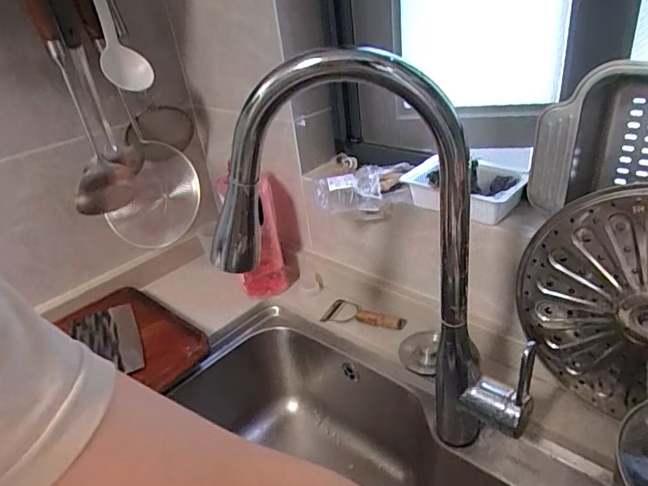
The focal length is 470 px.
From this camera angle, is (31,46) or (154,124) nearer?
(31,46)

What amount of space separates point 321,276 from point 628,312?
49.6 centimetres

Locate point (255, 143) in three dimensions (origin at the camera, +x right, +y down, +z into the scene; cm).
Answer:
(-6.1, -9.1, 43.6)

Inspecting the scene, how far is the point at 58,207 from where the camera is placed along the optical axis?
809 millimetres

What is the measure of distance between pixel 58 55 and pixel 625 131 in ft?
2.52

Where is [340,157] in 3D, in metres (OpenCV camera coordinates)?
(0.029, -0.147, 0.803)

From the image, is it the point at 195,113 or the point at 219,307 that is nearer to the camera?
the point at 219,307

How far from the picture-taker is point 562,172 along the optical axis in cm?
50.1

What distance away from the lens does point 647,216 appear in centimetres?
44.5

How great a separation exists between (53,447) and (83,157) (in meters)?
0.67

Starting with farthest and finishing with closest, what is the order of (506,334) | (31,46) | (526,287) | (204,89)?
(204,89)
(31,46)
(506,334)
(526,287)

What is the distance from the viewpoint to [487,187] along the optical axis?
2.059ft

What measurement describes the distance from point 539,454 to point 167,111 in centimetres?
78.7

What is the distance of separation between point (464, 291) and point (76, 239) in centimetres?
67.8

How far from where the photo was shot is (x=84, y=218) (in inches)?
32.34

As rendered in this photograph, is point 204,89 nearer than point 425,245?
No

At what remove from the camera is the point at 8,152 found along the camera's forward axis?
2.362 ft

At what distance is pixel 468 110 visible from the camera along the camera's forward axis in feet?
2.56

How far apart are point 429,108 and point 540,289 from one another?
0.29 metres

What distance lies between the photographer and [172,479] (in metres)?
0.20

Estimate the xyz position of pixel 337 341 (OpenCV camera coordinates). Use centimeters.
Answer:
(2.4, 16.1, 76.9)

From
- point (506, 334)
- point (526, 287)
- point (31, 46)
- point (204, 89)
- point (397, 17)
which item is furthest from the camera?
point (204, 89)

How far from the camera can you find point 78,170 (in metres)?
0.77
